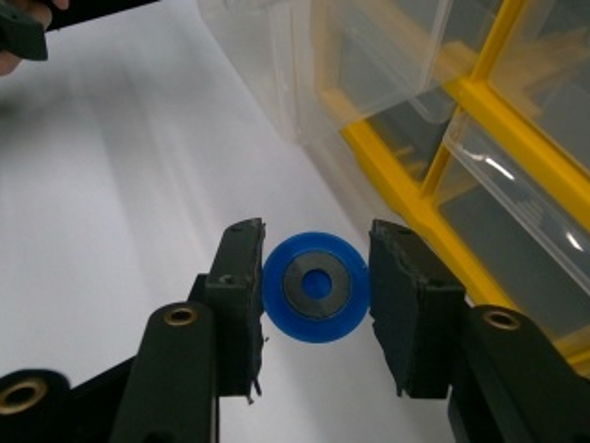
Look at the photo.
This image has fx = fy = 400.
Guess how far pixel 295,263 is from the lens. 8.8 cm
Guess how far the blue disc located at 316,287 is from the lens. 8.8 cm
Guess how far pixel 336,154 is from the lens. 32.3 cm
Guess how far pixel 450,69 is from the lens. 18.4 cm
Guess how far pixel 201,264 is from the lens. 27.5 cm
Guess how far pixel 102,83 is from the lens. 37.1 cm
